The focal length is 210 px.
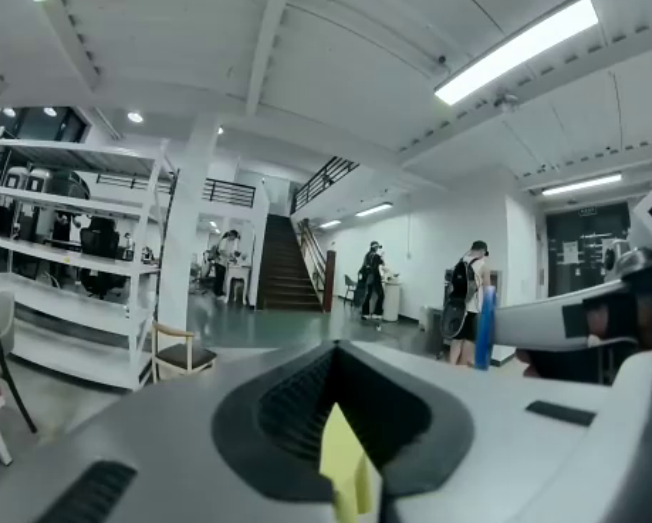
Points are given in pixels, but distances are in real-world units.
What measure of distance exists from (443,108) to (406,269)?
2.846 m

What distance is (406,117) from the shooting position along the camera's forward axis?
1.866 meters

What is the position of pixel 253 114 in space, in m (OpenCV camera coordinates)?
(-0.764, -1.503, 1.833)

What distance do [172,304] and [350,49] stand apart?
259.4 centimetres

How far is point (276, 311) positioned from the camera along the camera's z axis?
3645 millimetres

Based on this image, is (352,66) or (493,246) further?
(493,246)

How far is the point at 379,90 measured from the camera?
5.097 ft

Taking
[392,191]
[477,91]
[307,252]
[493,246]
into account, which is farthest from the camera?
[307,252]

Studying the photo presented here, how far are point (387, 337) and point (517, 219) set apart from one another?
2.610m

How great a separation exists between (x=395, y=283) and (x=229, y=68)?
3860 millimetres

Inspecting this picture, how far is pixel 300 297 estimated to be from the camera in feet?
13.876

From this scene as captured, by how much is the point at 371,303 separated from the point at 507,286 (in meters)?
2.267

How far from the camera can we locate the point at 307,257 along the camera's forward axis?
5071 mm

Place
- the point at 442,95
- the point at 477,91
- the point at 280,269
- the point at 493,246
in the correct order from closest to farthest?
the point at 442,95 → the point at 477,91 → the point at 493,246 → the point at 280,269

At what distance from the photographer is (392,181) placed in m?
3.120

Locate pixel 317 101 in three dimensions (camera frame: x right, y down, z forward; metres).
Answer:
(-0.095, -1.615, 1.805)

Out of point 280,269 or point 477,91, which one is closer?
point 477,91

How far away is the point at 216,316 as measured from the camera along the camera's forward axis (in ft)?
9.426

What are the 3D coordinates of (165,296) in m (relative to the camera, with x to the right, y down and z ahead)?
(-1.402, 0.333, 1.628)

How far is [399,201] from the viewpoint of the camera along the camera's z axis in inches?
163.50

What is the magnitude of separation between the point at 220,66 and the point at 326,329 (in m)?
3.320

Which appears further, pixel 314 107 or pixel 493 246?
pixel 493 246

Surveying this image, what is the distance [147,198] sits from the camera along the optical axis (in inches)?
46.43
